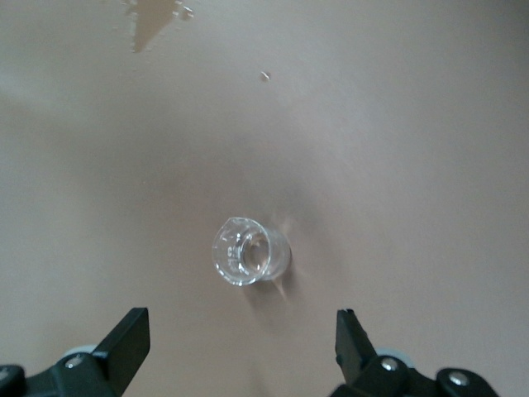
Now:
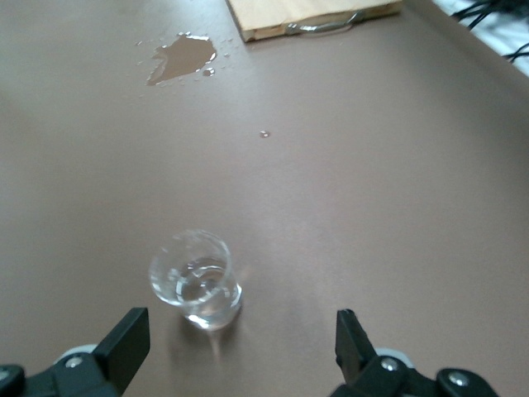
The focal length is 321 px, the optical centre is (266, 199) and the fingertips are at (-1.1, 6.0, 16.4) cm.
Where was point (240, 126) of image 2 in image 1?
[239, 74]
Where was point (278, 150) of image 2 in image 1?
[284, 92]
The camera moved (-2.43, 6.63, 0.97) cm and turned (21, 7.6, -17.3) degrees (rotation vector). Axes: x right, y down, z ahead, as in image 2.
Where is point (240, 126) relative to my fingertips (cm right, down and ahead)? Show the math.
Match in image 1: (239, 74)
Lens distortion: small
Without the rotation = (239, 74) rotated by (-21, -7.6, 17.3) degrees = (218, 187)
Parallax in y = 187 - 126 = 61 px
Pixels from centre = 187 - 199 = -12 px
Depth = (focal length * move down - pixels from centre * move ahead) / parallax = (321 * 6.63 - (-12) * 0.97) / 61 = (2128.23 - (-11.64)) / 61 = 2139.87 / 61 = 35.1 cm
Right of the camera = (x - centre x) * depth / focal length = (240 - 266) * 35.1 / 321 = -2.8 cm
Down from the camera = (y - centre y) * depth / focal length = (126 - 199) * 35.1 / 321 = -8.0 cm
From the fingertips = (right, down, depth) - fingertips = (-2.8, -8.0, 35.1) - (-1.1, 6.0, 16.4) = (-1.7, -14.0, 18.7) cm
If I closed now, would that point be between the fingertips? no
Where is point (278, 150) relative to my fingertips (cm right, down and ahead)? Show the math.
Match in image 1: (284, 92)
Lens distortion: small
Without the rotation = (284, 92) rotated by (-21, -7.6, 17.3) degrees = (254, 215)
Parallax in y = 215 - 150 = 65 px
Pixels from centre = 215 - 199 = 16 px
Depth = (focal length * move down - pixels from centre * move ahead) / parallax = (321 * 6.63 - 16 * 0.97) / 65 = (2128.23 - 15.52) / 65 = 2112.71 / 65 = 32.5 cm
Right of the camera = (x - centre x) * depth / focal length = (278 - 266) * 32.5 / 321 = 1.2 cm
Down from the camera = (y - centre y) * depth / focal length = (150 - 199) * 32.5 / 321 = -5.0 cm
From the fingertips = (right, down, depth) - fingertips = (1.2, -5.0, 32.5) - (-1.1, 6.0, 16.4) = (2.3, -11.0, 16.1) cm
If I closed now, would that point be between the fingertips? no
